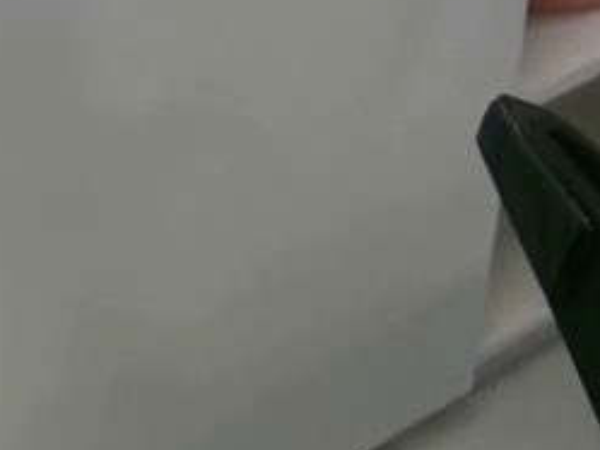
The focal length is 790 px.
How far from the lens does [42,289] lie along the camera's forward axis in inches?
14.82

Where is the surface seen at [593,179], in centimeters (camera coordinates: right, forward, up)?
(4.0, 12.1, 0.7)

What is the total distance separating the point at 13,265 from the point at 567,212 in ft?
0.967

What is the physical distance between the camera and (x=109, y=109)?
338 millimetres

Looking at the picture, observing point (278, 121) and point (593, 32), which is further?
point (593, 32)

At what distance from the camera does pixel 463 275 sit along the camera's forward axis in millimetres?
600

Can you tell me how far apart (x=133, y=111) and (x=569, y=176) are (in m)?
0.255

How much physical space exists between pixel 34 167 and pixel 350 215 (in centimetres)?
20.8

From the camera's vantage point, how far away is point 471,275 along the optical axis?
607 millimetres

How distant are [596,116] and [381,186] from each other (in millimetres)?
526

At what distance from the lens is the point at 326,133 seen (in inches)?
16.92

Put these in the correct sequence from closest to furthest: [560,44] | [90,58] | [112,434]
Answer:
[90,58] < [112,434] < [560,44]

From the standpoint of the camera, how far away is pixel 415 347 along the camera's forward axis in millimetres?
624

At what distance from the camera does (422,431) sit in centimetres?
81.5

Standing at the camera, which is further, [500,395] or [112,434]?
[500,395]

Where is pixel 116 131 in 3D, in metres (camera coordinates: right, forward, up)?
(-0.083, 0.347, 0.042)

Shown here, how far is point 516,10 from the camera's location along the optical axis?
1.516 ft

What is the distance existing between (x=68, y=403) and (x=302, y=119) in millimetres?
205

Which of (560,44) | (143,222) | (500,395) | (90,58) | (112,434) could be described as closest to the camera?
(90,58)

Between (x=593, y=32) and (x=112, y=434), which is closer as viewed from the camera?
(x=112, y=434)

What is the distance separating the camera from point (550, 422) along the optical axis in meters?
0.828

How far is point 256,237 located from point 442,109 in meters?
0.131

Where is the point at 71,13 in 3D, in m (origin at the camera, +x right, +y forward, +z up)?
(-0.091, 0.300, 0.085)
